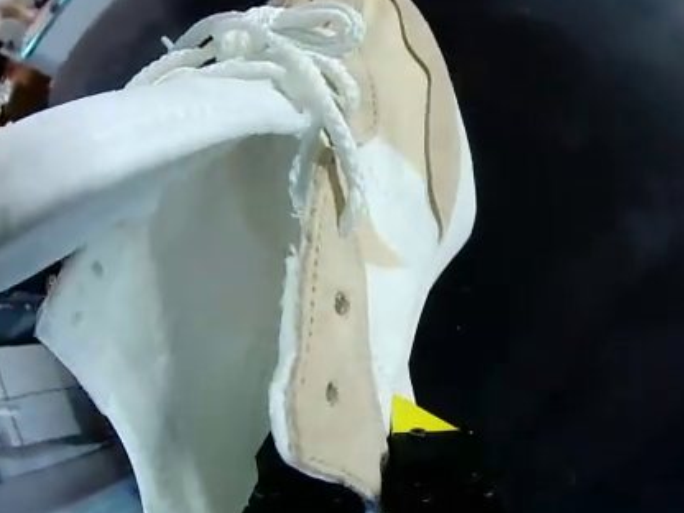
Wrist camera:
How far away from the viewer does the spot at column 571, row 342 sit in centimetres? 17.6 centimetres.
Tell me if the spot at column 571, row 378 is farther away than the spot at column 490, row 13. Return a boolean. False
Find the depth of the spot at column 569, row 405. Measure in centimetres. 17.1 centimetres.
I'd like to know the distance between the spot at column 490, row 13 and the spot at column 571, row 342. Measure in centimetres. 25.5 centimetres.
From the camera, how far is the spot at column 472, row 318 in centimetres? 19.7 centimetres.
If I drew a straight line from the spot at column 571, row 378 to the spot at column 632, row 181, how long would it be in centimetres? 14.0 centimetres.
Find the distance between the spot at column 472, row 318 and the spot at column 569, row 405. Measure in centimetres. 9.0 centimetres.
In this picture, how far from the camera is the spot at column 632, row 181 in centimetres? 16.9 centimetres.
